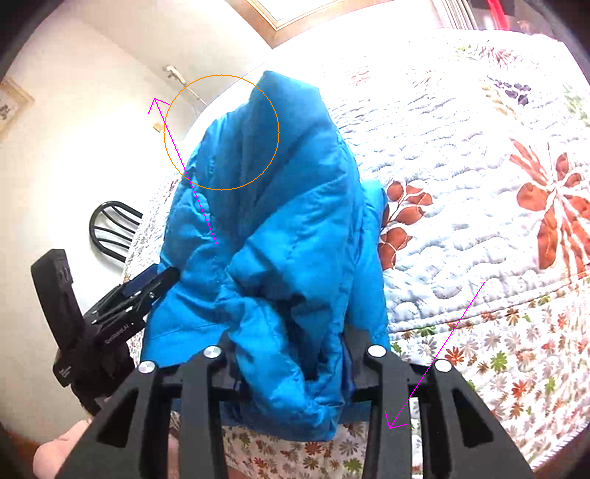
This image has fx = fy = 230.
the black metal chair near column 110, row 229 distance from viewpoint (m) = 1.01
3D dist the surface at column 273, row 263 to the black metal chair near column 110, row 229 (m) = 1.43
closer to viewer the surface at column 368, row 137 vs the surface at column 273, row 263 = surface at column 273, row 263
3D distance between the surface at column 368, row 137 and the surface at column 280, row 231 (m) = 0.19
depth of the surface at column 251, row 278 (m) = 0.10
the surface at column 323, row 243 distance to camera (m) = 0.09
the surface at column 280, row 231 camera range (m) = 0.10
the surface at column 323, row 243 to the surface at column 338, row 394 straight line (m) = 0.07
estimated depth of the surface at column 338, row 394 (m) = 0.08
